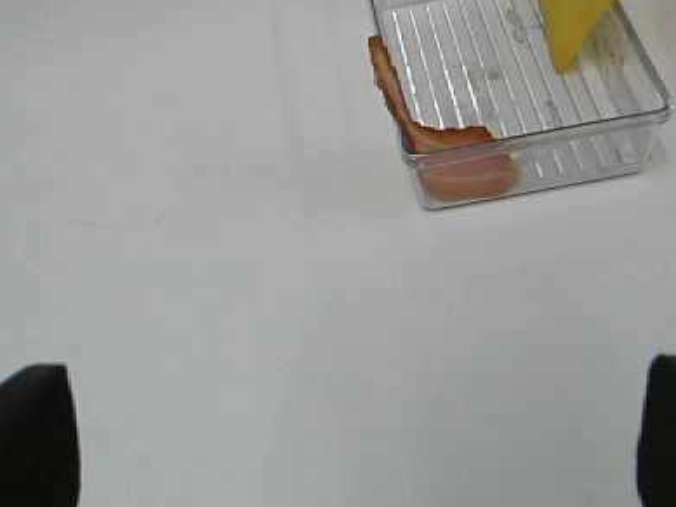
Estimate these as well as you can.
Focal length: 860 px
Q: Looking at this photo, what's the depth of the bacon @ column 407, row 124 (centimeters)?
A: 42.6
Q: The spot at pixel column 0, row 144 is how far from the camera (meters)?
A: 0.526
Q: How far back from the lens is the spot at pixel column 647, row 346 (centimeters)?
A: 38.8
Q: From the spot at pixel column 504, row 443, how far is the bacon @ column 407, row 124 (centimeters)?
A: 16.0
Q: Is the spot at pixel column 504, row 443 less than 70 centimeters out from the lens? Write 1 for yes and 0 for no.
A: 1
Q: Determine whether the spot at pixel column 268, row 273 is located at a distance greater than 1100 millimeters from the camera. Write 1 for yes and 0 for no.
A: 0
